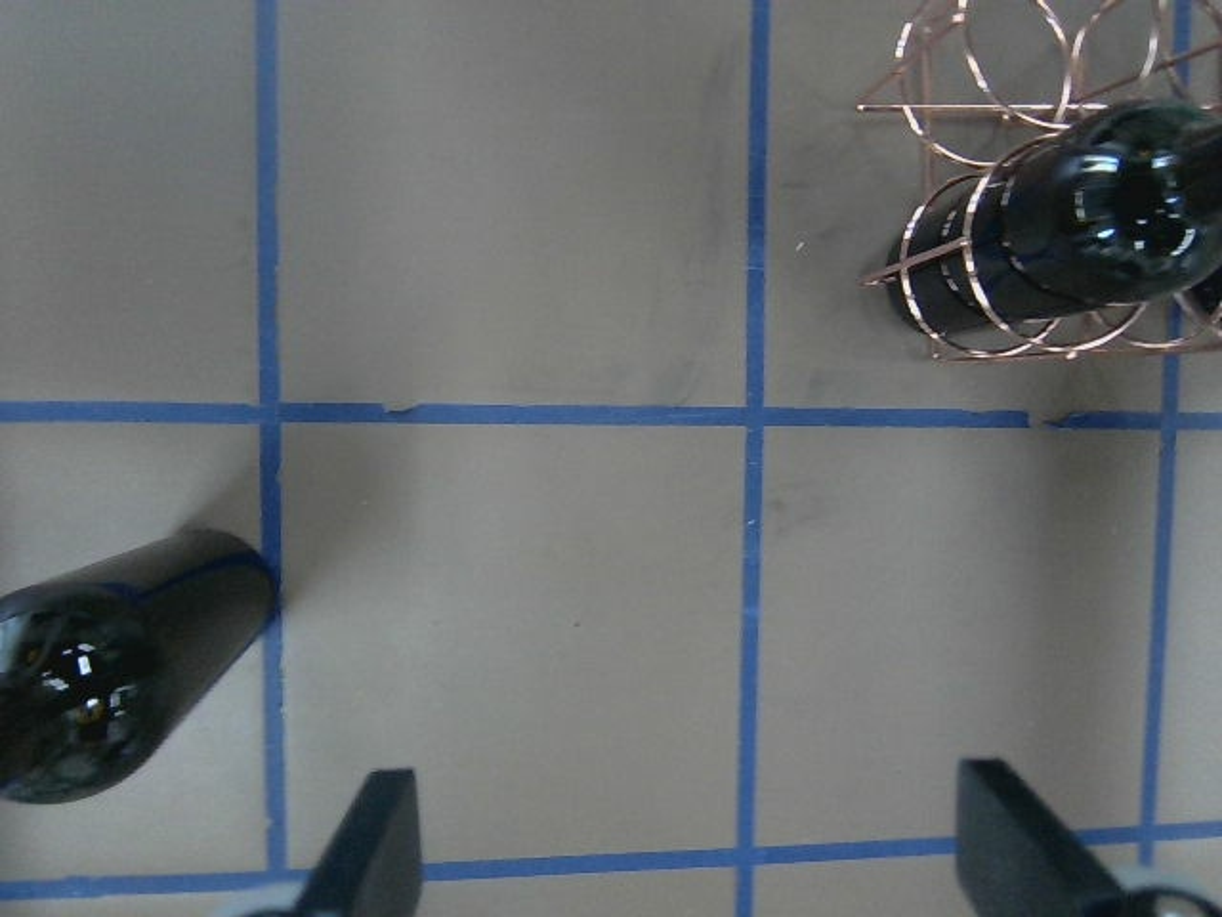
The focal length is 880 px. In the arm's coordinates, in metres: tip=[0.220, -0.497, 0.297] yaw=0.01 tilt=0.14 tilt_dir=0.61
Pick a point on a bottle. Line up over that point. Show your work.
Bottle: at (111, 644)
Where the gripper would land: (576, 562)
Offset right in the image ≈ -0.159 m
Offset up in the image ≈ 0.000 m
Image right, in the arm's axes = (cos(yaw), sin(yaw)) = (cos(0.01), sin(0.01)) = (1.000, 0.010)
Image up, in the arm's axes = (-sin(yaw), cos(yaw)) = (-0.010, 1.000)
Move = offset right × image right + offset up × image up = -0.159 × (1.000, 0.010) + 0.000 × (-0.010, 1.000) = (-0.159, -0.002) m
Target = tip + move = (0.220, -0.497) + (-0.159, -0.002) = (0.061, -0.499) m
Length of the move = √((-0.159)² + (-0.002)²) = 0.159 m
Lined up before moving (within 0.02 m)? 0.159 ≥ 0.02, so no
